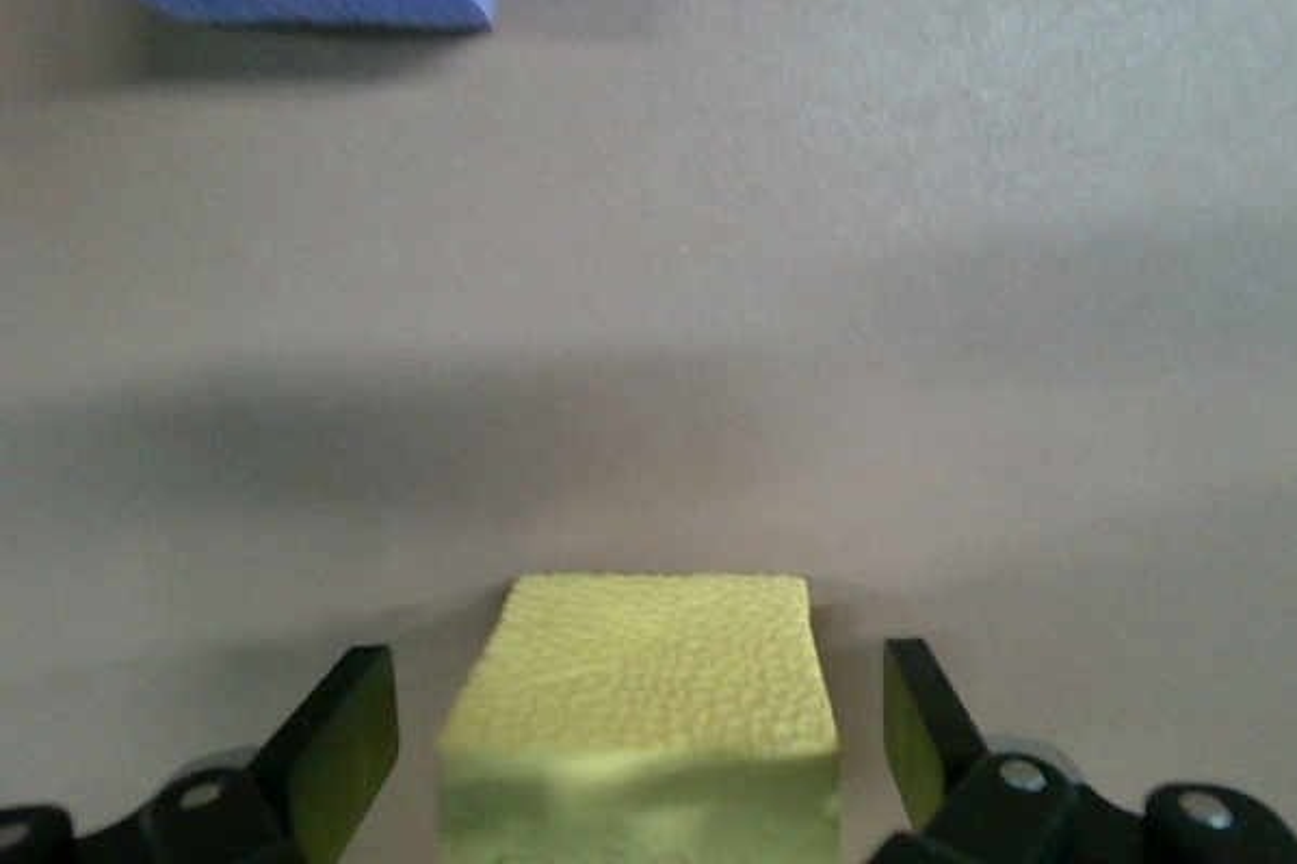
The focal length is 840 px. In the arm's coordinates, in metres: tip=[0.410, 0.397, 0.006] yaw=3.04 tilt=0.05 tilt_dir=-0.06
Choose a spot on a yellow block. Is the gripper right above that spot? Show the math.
Yellow block: at (644, 713)
Where the gripper would land: (642, 652)
Error right in the image ≈ 0.005 m
Error up in the image ≈ 0.012 m (measured parallel to the ground, though from here the point appears below the landing spot)
Image right, in the arm's axes = (cos(yaw), sin(yaw)) = (cos(3.04), sin(3.04)) = (-0.995, 0.101)
Image up, in the arm's axes = (-sin(yaw), cos(yaw)) = (-0.101, -0.995)
Move = error right × image right + error up × image up = 0.005 × (-0.995, 0.101) + 0.012 × (-0.101, -0.995) = (-0.006, -0.011) m
Goal = tip + move = (0.410, 0.397) + (-0.006, -0.011) = (0.404, 0.386) m
Distance to move = √((-0.006)² + (-0.011)²) = 0.013 m
Lined up (within 0.02 m)? 0.013 < 0.02, so yes
